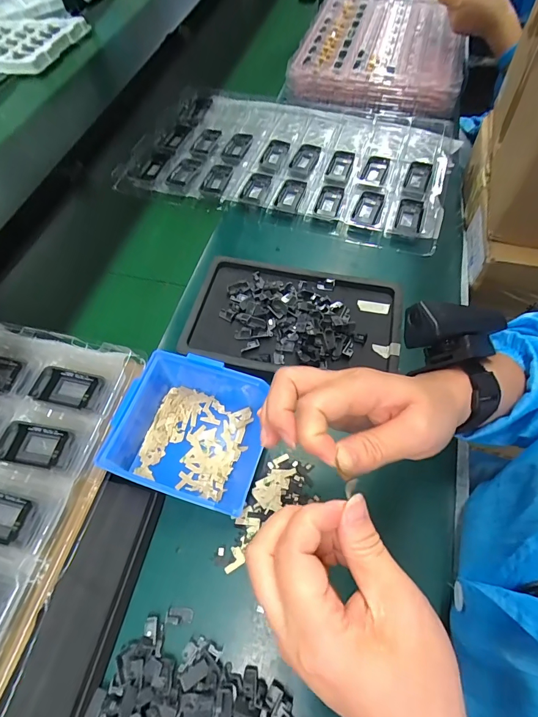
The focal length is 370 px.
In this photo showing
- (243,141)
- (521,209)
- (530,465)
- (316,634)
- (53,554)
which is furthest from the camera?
(243,141)

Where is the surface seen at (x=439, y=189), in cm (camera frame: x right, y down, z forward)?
(25.6, -25.5, 55.3)

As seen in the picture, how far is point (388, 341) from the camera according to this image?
1.400ft

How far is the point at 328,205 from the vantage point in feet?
1.828

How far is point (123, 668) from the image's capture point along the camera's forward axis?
291mm

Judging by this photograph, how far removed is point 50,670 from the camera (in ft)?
0.896

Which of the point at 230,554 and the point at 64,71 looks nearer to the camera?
the point at 230,554

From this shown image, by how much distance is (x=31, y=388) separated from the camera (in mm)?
367

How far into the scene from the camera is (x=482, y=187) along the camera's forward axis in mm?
516

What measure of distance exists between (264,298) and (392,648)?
359mm

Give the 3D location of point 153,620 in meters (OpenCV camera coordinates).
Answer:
(-0.097, 0.221, 0.310)

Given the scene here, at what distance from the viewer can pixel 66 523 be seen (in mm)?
306

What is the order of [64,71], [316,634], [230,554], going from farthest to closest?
[64,71] → [230,554] → [316,634]

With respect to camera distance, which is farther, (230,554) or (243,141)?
(243,141)

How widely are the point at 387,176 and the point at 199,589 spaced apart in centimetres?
61.8

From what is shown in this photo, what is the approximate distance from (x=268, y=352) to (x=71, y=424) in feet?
0.692

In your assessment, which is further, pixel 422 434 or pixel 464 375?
pixel 464 375

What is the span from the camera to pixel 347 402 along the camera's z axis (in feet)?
0.675

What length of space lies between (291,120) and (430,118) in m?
0.249

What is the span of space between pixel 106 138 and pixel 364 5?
607 mm

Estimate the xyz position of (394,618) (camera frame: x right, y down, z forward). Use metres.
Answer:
(0.055, 0.115, 0.162)

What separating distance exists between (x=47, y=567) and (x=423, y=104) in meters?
0.856

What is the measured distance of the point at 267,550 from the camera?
0.582ft
